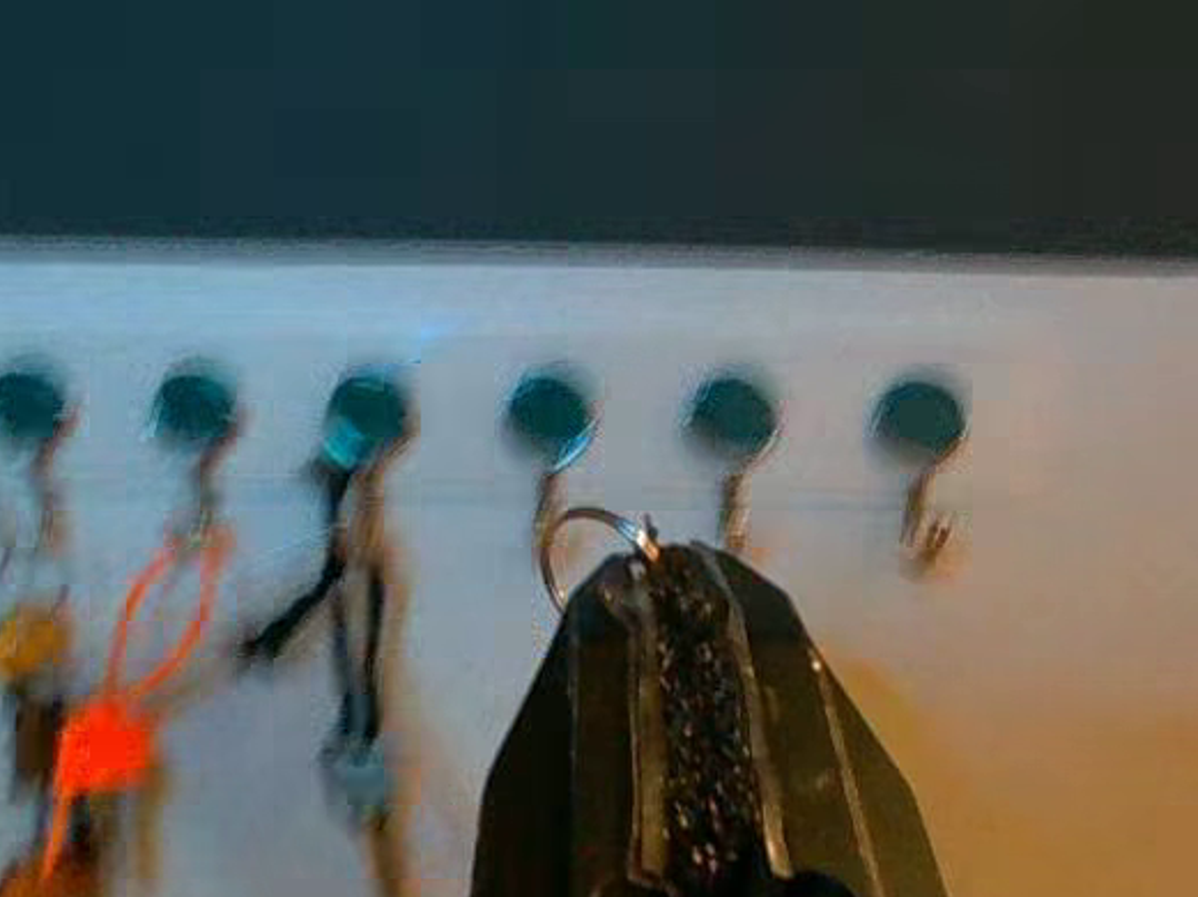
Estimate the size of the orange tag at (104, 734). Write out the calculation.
Physical size ~ 2.3 cm
Edges: (104, 695), (104, 792)
Size in the image = 792 - 695 = 97 px
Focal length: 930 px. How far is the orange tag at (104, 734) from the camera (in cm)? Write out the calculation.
Distance = focal length * physical size / size in the image = 930 * 2.3 / 97 = 22.1 cm
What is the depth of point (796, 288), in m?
0.20
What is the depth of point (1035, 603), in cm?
20.4
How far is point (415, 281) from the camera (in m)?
0.21
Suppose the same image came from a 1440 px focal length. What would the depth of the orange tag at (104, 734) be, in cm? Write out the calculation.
Distance = focal length * physical size / size in the image = 1440 * 2.3 / 97 = 34.1 cm
